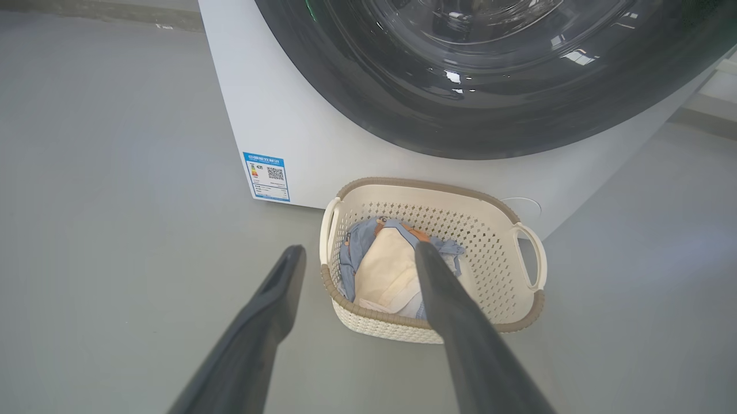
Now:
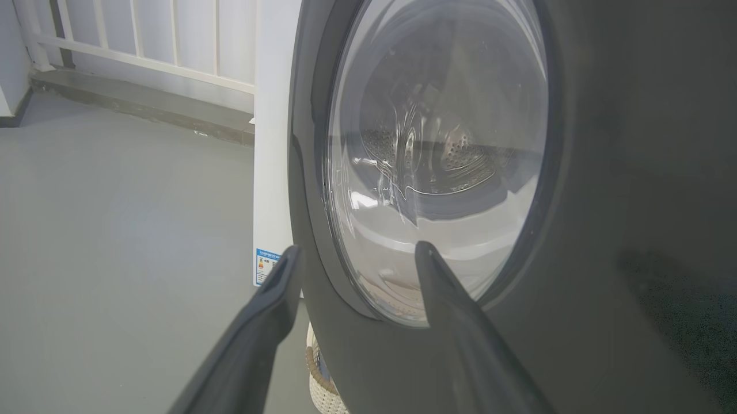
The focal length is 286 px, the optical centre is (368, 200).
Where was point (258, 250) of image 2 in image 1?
[246, 155]
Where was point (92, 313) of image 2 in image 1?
[78, 249]
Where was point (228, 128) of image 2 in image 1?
[194, 13]
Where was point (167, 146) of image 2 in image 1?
[127, 48]
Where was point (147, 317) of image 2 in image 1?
[139, 246]
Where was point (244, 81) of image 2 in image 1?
out of view
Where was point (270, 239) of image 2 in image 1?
[256, 139]
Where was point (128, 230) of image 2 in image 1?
[100, 152]
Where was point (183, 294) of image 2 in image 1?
[176, 216]
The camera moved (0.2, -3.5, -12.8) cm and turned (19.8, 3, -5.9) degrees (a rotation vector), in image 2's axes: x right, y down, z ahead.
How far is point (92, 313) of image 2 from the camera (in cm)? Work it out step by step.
Same point in image 1: (78, 249)
Lens distortion: too large to triangulate
Depth by eye ≈ 49.6 cm
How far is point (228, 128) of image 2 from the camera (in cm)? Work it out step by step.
Same point in image 1: (194, 13)
Lens distortion: too large to triangulate
Depth by eye ≈ 119.3 cm
